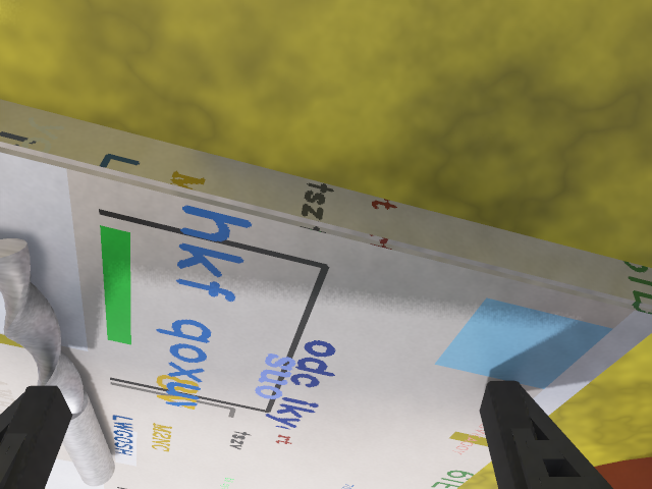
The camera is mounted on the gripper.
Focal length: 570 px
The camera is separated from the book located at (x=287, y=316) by ten centimetres.
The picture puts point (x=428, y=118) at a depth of eight centimetres.
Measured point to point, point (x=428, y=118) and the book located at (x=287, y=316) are four centimetres apart.
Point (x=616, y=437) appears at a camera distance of fourteen centimetres.
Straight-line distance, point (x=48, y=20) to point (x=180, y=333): six centimetres.
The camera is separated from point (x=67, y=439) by thirteen centimetres.
